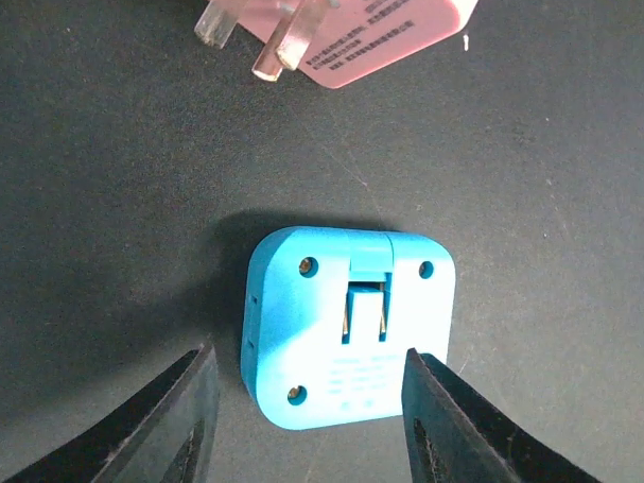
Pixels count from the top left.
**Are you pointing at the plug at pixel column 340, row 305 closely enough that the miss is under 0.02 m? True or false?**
True.

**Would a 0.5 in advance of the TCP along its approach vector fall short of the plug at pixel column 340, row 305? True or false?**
True.

